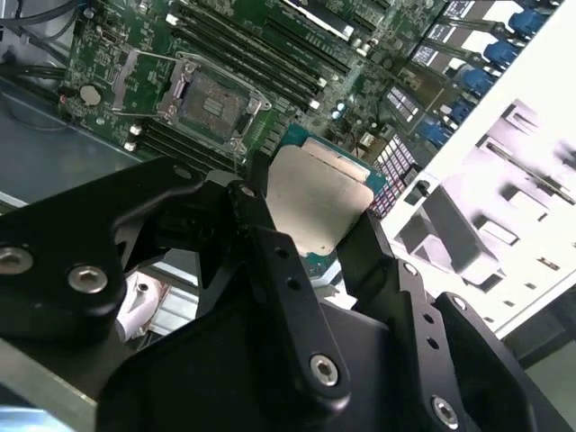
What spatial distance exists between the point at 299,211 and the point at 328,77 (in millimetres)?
242

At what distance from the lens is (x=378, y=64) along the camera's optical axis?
34.2cm

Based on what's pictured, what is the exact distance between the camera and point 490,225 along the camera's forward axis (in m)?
0.43

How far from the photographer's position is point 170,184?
3.93 inches

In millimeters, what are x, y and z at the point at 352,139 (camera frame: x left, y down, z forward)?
(-70, -78, 379)

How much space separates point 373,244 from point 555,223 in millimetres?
437

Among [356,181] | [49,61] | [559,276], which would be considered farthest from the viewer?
[559,276]

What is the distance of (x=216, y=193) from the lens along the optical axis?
0.12 m

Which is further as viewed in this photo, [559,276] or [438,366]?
[559,276]

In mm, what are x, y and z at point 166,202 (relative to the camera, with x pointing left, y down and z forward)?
(33, -3, 98)

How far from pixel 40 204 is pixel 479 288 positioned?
498 mm

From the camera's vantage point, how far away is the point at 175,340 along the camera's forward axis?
65 millimetres

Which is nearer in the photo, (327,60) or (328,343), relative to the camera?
(328,343)

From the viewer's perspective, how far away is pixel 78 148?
35.5cm

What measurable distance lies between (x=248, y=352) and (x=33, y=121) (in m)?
0.39

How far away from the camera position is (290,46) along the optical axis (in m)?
0.34

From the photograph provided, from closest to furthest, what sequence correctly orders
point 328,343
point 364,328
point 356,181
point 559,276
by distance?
point 328,343 < point 364,328 < point 356,181 < point 559,276

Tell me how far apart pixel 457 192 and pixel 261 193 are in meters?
0.37

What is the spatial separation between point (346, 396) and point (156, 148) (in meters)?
0.38

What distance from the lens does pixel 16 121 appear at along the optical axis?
33.7cm

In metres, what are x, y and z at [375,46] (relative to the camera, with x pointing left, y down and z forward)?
(-0.084, -0.157, 0.333)

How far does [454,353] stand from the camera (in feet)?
0.34

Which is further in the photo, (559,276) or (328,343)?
(559,276)
